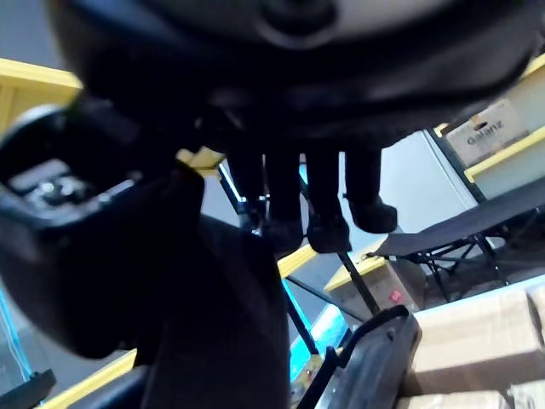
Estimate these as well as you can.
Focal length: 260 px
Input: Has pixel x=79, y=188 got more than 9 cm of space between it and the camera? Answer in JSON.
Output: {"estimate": false}
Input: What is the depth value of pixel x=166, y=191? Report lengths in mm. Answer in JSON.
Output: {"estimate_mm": 62}
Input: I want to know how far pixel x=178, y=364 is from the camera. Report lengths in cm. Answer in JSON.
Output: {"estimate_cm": 6.7}
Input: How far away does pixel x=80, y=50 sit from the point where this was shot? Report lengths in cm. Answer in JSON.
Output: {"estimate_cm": 4.9}
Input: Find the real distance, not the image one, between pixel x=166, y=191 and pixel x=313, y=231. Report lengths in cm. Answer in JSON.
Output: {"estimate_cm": 6.9}
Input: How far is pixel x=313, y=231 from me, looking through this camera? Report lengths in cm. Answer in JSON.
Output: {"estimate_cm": 11.4}
